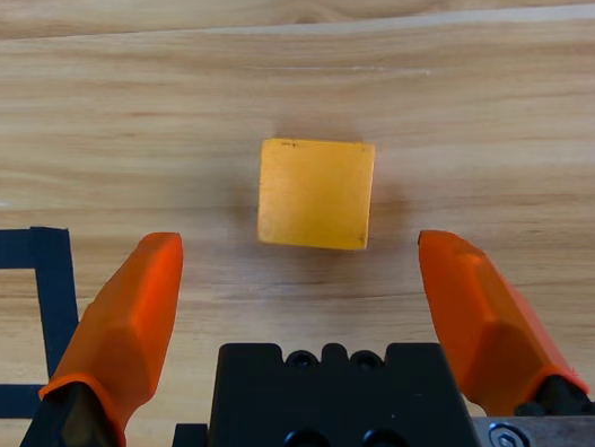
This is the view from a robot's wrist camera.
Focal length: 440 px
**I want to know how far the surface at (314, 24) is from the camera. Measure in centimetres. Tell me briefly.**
The depth of the surface at (314, 24) is 18.6 centimetres.

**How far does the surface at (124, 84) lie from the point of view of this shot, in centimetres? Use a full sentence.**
The camera is separated from the surface at (124, 84) by 19.5 centimetres.

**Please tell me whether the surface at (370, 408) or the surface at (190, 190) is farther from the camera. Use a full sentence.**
Checking the surface at (370, 408) against the surface at (190, 190), the farther from the camera turns out to be the surface at (190, 190).

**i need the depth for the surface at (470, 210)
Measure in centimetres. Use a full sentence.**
Seen from the camera, the surface at (470, 210) lies at a depth of 19.7 centimetres.

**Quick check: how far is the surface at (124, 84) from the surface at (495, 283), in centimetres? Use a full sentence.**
Taking depth into account, the surface at (124, 84) and the surface at (495, 283) are 17.0 centimetres apart.

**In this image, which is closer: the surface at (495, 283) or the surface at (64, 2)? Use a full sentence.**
Of the surface at (64, 2) and the surface at (495, 283), the one nearer the lens is the surface at (495, 283).

